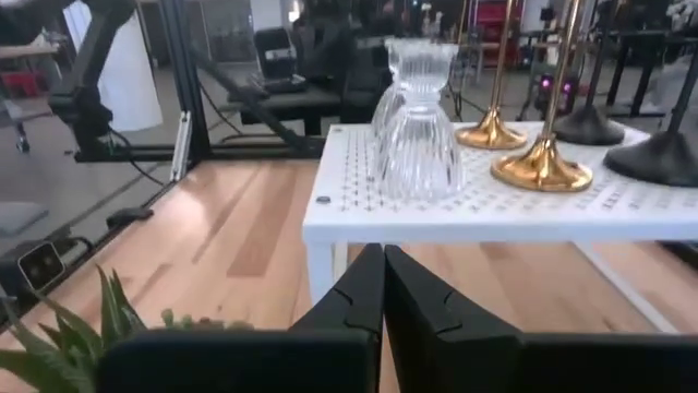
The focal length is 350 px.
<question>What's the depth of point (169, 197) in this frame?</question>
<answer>62.9cm</answer>
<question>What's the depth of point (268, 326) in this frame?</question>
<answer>33.3cm</answer>
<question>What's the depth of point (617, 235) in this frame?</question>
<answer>20.8cm</answer>
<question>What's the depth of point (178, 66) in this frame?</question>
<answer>70.2cm</answer>
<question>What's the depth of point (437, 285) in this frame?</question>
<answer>7.4cm</answer>
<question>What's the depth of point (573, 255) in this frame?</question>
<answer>42.3cm</answer>
